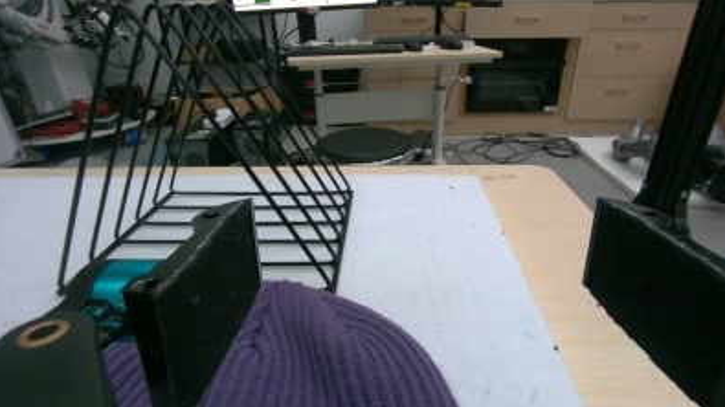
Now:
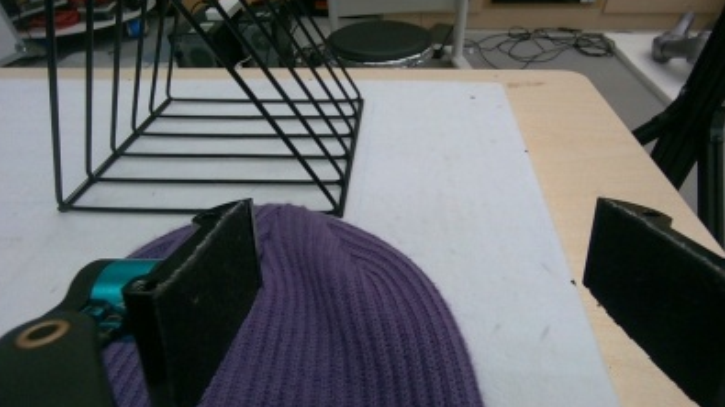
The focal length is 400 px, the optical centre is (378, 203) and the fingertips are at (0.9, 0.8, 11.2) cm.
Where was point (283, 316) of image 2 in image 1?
[280, 384]
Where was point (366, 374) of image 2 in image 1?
out of view
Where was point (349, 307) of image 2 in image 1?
[345, 371]
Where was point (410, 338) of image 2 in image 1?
[404, 398]
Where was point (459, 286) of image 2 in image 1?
[449, 355]
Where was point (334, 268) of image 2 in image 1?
[330, 335]
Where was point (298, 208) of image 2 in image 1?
[294, 284]
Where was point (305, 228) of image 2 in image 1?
[301, 300]
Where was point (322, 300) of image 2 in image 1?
[318, 367]
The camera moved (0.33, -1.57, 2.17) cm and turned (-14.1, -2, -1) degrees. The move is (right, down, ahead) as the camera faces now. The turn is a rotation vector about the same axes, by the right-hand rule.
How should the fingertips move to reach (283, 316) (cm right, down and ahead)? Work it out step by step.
Same point in image 1: (280, 384)
Lens distortion: small
Corrected for the turn = (280, 384) rotated by (14.1, 2, 1) degrees = (299, 273)
Parallax in y = 273 − 316 = -43 px
Pixels from centre = 273 − 203 = 70 px
Depth = (focal length × move down − pixels from centre × move ahead) ÷ parallax = (400 × (-1.57) − 70 × 2.17) ÷ (-43) = (-628 − 151.9) ÷ (-43) = -779.9 ÷ (-43) = 18.1 cm
Right of the camera = (x − centre x) × depth ÷ focal length = (283 − 378) × 18.1 ÷ 400 = -4.3 cm
Down from the camera = (y − centre y) × depth ÷ focal length = (316 − 203) × 18.1 ÷ 400 = 5.1 cm
Offset = (right, down, depth) − fingertips = (-4.3, 5.1, 18.1) − (0.9, 0.8, 11.2) = (-5.2, 4.3, 6.9) cm
Would closing now pinch that exact spot? no
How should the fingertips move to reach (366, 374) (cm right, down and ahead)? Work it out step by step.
Same point in image 1: out of view, so can't triangulate
Depth by eye ≈ 16.2 cm
Right of the camera = (x − centre x) × depth ÷ focal length = (366 − 378) × 16.2 ÷ 400 = -0.5 cm
Down from the camera = (y − centre y) × depth ÷ focal length = (374 − 203) × 16.2 ÷ 400 = 6.9 cm
Offset = (right, down, depth) − fingertips = (-0.5, 6.9, 16.2) − (0.9, 0.8, 11.2) = (-1.4, 6.1, 5.0) cm
Would closing now pinch that exact spot? no
